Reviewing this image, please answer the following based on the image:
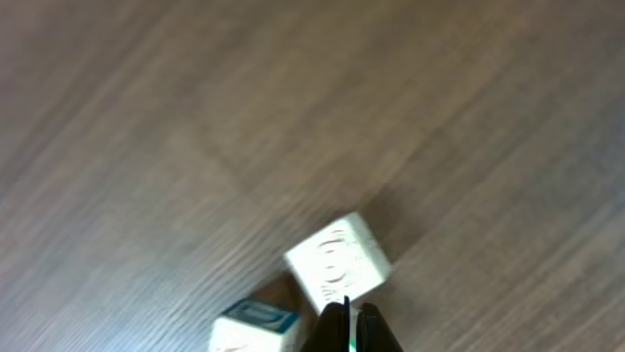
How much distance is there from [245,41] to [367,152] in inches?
3.27

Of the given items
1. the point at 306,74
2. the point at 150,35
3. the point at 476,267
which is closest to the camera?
the point at 476,267

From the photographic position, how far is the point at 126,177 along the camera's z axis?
23.2cm

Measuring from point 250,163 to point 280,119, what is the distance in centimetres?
2.6

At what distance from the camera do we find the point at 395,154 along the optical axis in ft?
0.645

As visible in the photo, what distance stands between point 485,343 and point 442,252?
0.145 ft

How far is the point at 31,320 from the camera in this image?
0.804ft

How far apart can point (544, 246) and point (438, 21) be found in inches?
4.41

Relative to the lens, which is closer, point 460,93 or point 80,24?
point 460,93

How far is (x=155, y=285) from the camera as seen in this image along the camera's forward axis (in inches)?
8.92

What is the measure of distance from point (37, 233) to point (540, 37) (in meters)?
0.273

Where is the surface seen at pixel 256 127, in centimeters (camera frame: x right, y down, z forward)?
(-2.7, -2.4, 21.4)

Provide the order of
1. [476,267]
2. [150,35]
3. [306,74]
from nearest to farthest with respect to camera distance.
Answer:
[476,267] → [306,74] → [150,35]

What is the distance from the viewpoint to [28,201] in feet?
0.809

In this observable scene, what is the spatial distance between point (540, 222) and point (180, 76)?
0.187 m

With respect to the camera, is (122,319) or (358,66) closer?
(358,66)

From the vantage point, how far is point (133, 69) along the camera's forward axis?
23.2 cm

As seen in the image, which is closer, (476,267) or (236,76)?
(476,267)

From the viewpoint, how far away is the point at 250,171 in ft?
0.703

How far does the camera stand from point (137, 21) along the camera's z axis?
0.761 feet

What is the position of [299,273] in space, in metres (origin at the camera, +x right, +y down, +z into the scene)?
(-0.005, 0.040, 0.181)

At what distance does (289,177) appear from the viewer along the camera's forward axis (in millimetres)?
209

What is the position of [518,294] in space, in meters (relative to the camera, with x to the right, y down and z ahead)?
(0.091, 0.052, 0.183)
